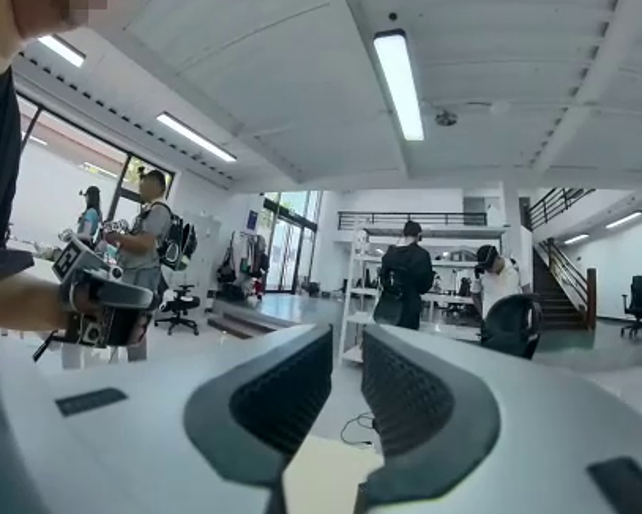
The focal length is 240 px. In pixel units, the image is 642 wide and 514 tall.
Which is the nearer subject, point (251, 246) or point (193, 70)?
point (193, 70)

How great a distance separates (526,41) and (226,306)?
532.9cm

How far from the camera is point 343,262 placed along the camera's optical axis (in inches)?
224.58

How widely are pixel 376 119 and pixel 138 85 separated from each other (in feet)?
9.384

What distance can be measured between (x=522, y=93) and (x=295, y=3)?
6.779ft

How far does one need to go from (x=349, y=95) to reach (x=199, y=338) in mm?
3538

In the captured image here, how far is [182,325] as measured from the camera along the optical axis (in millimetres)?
3455

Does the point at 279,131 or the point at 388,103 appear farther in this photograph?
the point at 279,131

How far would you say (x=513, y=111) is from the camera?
1597 millimetres

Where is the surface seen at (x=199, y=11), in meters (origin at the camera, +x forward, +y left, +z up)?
(1.123, 0.995, 1.762)

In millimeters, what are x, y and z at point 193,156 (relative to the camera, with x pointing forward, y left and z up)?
(3951, 2433, 1763)

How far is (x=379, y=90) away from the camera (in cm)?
158.7

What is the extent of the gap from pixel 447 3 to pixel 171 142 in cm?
428.9

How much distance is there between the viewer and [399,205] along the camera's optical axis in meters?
5.674

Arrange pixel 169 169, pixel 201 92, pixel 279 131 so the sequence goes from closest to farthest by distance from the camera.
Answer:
1. pixel 201 92
2. pixel 279 131
3. pixel 169 169

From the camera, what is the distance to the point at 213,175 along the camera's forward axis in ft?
14.508

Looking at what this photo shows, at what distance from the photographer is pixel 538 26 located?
722 millimetres

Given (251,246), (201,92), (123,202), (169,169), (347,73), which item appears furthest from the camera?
(251,246)

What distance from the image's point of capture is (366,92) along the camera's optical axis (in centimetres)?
184.3

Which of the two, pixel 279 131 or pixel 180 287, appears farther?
pixel 180 287

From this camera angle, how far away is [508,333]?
0.679m

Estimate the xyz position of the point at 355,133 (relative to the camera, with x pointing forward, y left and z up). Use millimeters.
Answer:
(2560, -402, 1467)

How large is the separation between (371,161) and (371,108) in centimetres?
120.4
